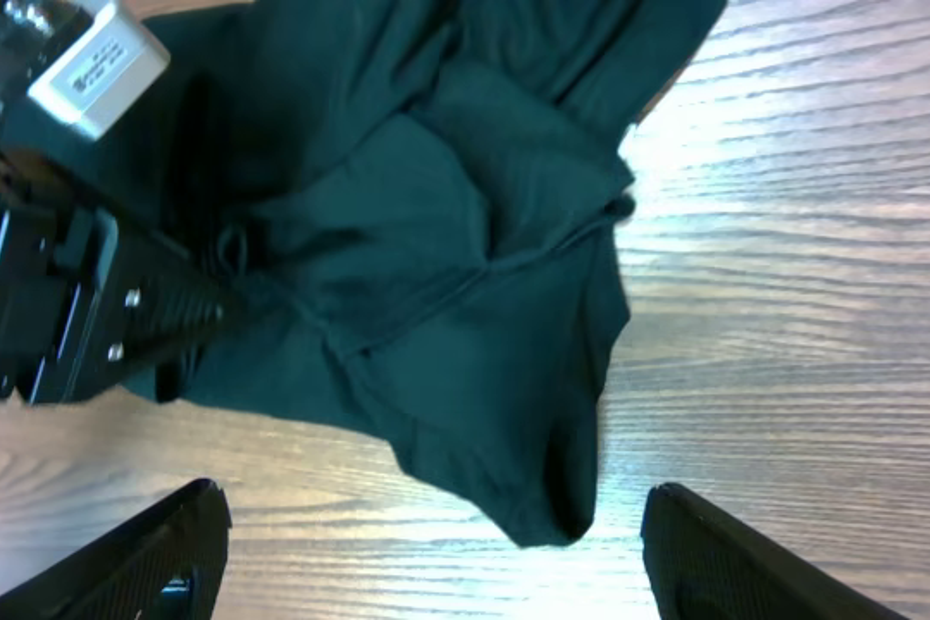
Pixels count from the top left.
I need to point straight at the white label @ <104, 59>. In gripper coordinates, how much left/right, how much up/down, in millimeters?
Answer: Go 107 mm to the left and 70 mm up.
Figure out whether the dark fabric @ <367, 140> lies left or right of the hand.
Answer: Left, I think.
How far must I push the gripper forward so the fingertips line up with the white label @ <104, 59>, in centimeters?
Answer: 12.2 cm forward.
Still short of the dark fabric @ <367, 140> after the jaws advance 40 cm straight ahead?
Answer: no
